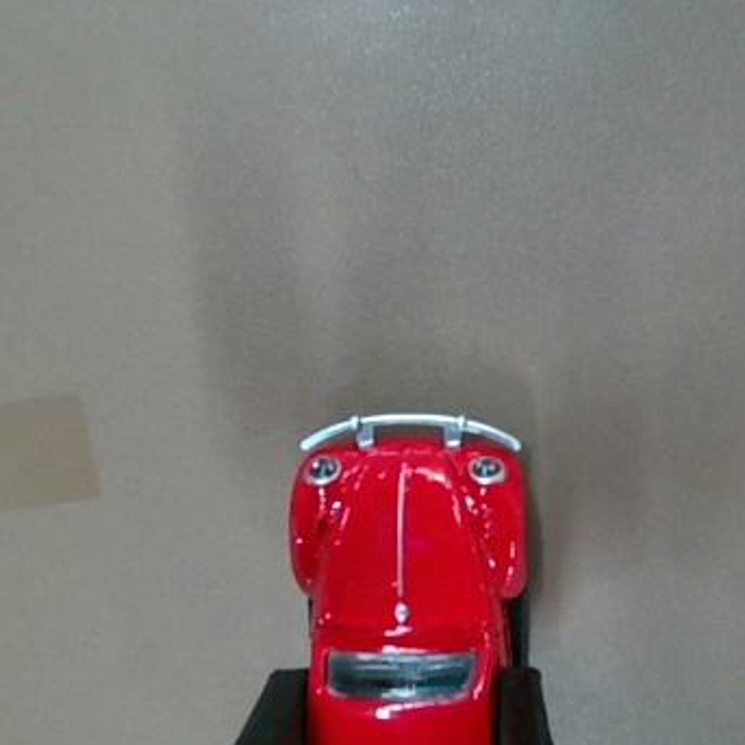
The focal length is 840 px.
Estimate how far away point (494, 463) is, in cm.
14.9
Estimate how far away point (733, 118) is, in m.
0.160
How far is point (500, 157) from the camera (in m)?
0.164
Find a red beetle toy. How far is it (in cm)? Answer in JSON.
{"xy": [411, 574], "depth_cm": 14.1}
